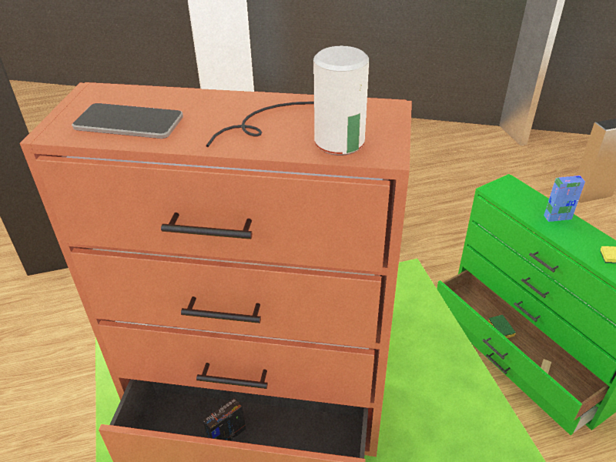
The segment joining point (190,194) and the box near (225,421) has a length of 546 millimetres.
Of the box near (225,421) and the can near (340,99), the one sitting further away is the box.
Along the optical axis, point (303,410) lies beyond the phone near (128,120) by 418 millimetres.
The depth of point (209,338) is 981 millimetres.
